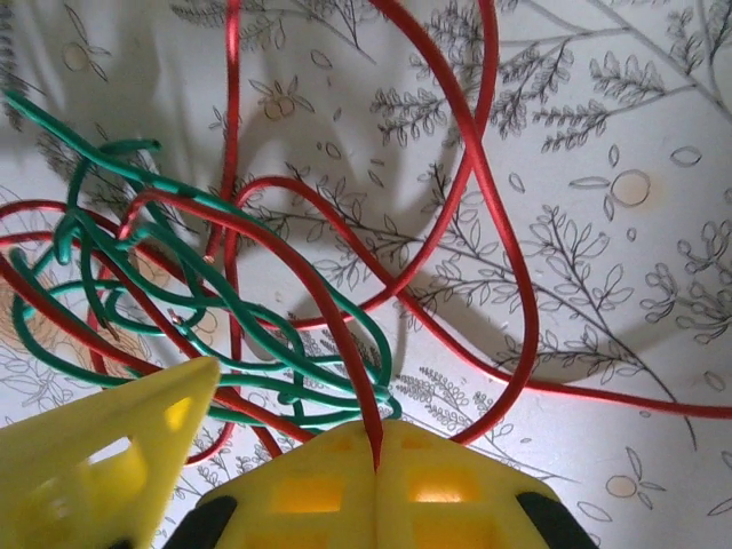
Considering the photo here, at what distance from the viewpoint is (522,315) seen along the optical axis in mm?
126

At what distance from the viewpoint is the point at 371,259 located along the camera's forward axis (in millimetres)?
128

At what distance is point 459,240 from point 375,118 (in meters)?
0.040

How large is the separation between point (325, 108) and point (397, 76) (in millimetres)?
21

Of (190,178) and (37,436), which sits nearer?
(37,436)

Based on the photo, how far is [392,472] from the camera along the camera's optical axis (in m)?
0.069

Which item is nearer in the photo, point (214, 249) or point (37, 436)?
point (37, 436)

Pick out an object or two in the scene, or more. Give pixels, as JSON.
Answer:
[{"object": "red cable", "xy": [344, 320]}]

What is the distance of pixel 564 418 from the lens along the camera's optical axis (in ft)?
0.432

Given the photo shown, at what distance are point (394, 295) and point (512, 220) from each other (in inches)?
1.55

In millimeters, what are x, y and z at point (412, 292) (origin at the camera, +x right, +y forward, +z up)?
(12, 130, -5)

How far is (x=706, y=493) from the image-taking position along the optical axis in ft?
0.424

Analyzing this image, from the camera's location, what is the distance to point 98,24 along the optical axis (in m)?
0.127

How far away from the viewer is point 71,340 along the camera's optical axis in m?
0.160

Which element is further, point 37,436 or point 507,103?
point 507,103

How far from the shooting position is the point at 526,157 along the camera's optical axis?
11.5 centimetres

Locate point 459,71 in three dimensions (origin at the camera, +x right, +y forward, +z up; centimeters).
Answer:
(2.3, 11.2, 5.1)

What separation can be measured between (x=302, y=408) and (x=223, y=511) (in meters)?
0.085
